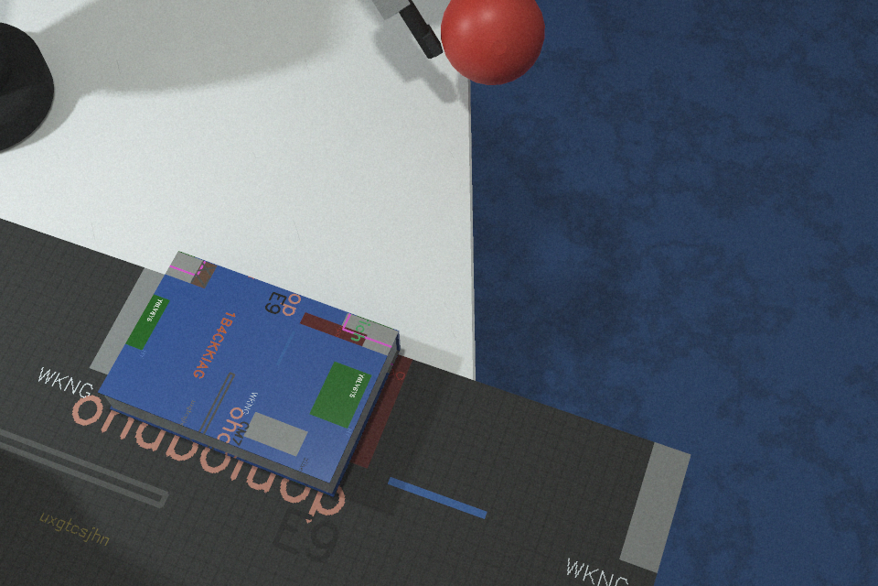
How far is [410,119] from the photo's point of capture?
925 millimetres

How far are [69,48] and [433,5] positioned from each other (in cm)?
31.0

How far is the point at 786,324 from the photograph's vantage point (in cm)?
170.7

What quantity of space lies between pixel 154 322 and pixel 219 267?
0.061 m

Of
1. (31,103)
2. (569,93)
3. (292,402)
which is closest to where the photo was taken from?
(292,402)

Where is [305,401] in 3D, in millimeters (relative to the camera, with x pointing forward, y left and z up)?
(778, 91, -74)

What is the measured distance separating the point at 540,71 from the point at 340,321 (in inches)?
47.46

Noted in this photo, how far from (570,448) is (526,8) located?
0.315 metres

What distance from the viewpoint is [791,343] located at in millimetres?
1693

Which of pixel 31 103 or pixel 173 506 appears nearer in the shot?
pixel 173 506

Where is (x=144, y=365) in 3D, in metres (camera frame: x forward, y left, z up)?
(0.791, 0.204, -0.050)

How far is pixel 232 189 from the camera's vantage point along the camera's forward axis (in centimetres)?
89.5

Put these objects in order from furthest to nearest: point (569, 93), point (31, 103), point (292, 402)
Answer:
point (569, 93), point (31, 103), point (292, 402)

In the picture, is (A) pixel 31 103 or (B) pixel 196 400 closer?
(B) pixel 196 400

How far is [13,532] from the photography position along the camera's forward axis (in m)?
0.771

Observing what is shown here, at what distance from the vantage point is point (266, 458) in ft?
2.494

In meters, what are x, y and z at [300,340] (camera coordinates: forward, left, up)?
(0.799, 0.097, -0.033)

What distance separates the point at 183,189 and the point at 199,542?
28.3 centimetres

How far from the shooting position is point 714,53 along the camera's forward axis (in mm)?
1936

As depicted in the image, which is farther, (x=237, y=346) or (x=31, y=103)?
(x=31, y=103)

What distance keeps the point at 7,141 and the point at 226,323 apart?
0.257 meters

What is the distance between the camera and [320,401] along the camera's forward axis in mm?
778

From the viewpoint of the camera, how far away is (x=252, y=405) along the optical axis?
0.777 metres
